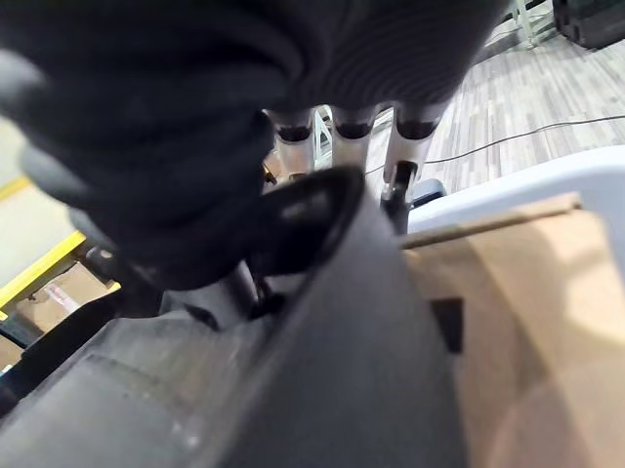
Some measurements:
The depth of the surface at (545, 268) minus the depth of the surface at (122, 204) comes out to two inches.
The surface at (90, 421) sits four inches from the camera.
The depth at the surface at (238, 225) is three inches.
